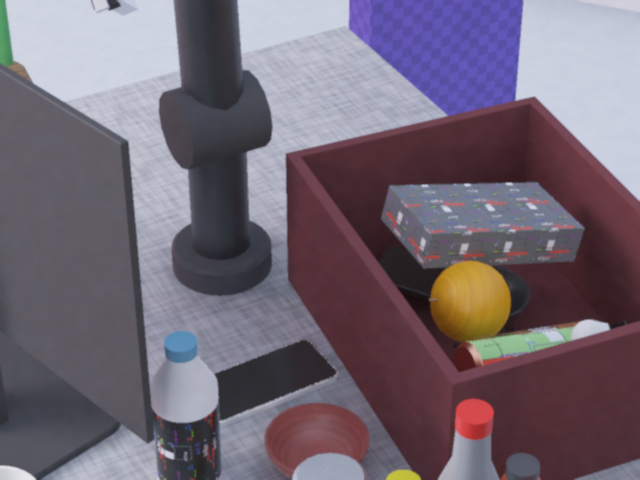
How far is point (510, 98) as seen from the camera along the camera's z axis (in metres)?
3.570

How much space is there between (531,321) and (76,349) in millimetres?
545

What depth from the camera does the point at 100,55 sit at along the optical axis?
4071mm

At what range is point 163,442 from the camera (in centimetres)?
150.9

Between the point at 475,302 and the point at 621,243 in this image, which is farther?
the point at 621,243

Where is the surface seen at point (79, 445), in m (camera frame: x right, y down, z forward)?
(-0.237, 0.202, 1.597)

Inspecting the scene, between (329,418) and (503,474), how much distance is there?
0.191 m

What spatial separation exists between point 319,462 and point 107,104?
2.784ft

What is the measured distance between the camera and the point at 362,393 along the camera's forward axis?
5.479 feet

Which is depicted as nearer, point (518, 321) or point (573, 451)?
point (573, 451)

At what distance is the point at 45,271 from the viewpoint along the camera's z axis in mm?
1427

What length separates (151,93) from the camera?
215.0 centimetres

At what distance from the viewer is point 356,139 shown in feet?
5.728

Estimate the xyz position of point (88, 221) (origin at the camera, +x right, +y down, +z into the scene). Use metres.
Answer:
(-0.190, -0.015, 1.330)

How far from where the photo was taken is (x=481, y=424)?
1298 mm

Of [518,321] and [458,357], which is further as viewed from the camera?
[518,321]

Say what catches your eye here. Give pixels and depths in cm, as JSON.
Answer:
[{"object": "bottle", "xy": [185, 413], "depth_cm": 147.8}, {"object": "phone", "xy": [271, 380], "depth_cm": 167.6}]

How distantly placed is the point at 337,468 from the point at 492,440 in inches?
6.47
